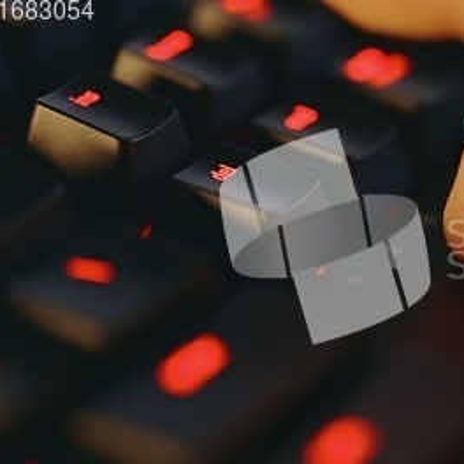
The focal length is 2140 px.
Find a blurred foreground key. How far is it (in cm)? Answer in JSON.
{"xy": [111, 289], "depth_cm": 21.3}
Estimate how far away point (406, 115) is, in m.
0.23
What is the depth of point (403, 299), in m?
0.22
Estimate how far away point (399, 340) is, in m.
0.22
